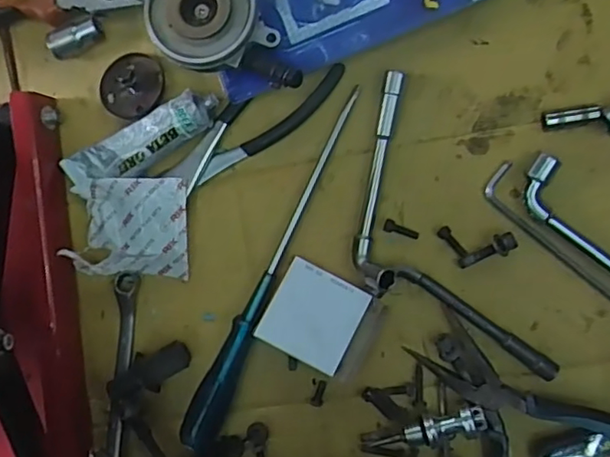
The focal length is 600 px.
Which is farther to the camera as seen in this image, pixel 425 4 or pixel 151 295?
pixel 151 295

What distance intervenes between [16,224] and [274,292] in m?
0.195

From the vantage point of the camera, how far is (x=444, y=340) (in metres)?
0.435

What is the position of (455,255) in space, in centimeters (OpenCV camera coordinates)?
(11.1, 2.0, 43.8)

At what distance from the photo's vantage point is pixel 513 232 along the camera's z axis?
1.415 feet

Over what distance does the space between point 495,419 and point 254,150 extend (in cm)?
26.3

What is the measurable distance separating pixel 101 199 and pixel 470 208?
276mm

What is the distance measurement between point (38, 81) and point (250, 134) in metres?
0.174

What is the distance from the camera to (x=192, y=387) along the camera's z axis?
18.28 inches

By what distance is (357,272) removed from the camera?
43.6 cm

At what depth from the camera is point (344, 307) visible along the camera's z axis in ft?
1.430

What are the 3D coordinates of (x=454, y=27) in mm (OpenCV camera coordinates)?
(108, -145, 430)

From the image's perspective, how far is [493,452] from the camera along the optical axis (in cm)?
43.4

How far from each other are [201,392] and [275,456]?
7.6 cm

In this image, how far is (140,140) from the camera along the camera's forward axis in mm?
439

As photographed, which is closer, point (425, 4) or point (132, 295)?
point (425, 4)

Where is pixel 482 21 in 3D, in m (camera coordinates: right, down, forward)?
(0.128, -0.149, 0.429)

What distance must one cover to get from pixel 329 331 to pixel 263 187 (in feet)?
0.386

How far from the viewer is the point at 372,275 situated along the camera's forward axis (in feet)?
1.384

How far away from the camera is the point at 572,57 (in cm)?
42.6
